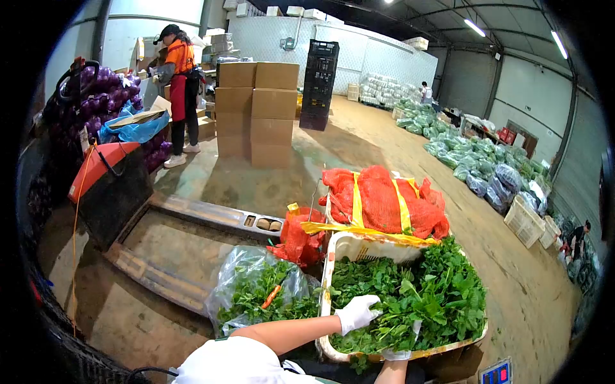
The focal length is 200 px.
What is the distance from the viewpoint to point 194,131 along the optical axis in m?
1.520

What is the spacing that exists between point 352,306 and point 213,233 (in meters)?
0.900

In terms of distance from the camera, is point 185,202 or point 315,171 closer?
point 185,202

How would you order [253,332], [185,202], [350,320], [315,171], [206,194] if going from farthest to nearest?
1. [315,171]
2. [206,194]
3. [185,202]
4. [350,320]
5. [253,332]

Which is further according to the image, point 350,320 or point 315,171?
point 315,171

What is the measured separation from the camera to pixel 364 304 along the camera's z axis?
36.9cm

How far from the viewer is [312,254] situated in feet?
3.062

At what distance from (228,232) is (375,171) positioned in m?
0.876

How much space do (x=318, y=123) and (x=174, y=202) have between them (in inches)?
81.01

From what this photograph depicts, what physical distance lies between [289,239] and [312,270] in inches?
9.08

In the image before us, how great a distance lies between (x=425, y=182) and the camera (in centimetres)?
107.1

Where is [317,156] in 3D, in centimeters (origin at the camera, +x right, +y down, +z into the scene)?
(3.7, -40.2, 196.1)

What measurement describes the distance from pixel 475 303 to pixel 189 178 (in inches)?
69.08

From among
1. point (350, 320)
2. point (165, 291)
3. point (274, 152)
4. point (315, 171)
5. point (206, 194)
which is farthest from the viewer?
point (315, 171)

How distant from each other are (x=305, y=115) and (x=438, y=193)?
6.520 feet

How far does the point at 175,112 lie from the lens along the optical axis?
1.288m

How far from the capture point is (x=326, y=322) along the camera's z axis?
32.5 centimetres

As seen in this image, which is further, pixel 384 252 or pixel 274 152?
pixel 274 152

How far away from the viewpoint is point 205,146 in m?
1.780

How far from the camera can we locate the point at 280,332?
0.291 meters

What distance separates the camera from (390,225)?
76.7 centimetres

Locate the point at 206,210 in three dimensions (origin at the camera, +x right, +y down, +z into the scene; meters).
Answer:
(-0.646, 0.085, 1.053)

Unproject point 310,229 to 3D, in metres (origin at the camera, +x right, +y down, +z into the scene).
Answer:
(-0.015, 0.131, 0.783)
